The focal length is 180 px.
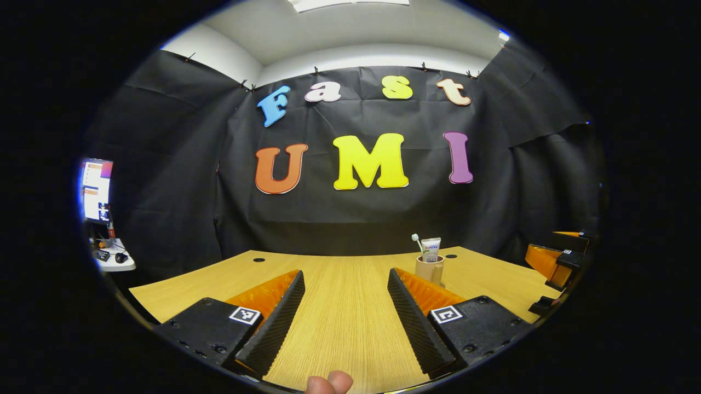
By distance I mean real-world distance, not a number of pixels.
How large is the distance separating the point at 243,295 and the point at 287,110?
0.820 meters

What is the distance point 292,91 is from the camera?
674 millimetres

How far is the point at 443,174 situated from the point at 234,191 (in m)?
0.850

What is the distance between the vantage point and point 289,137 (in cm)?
65.8

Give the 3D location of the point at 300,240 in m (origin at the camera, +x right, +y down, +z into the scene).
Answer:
(-0.179, 0.166, 0.624)

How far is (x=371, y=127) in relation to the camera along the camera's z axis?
2.035 ft

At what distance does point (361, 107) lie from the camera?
0.633 m

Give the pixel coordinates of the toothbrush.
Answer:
[416, 238]

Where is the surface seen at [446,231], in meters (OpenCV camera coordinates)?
(0.377, 0.130, 0.593)

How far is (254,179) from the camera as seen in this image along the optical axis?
0.655 m

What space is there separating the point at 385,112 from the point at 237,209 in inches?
30.21

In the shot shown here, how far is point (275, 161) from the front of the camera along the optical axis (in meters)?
0.654

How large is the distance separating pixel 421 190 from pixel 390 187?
11.8 centimetres

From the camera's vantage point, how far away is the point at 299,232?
62.4cm

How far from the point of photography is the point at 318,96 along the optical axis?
0.668m
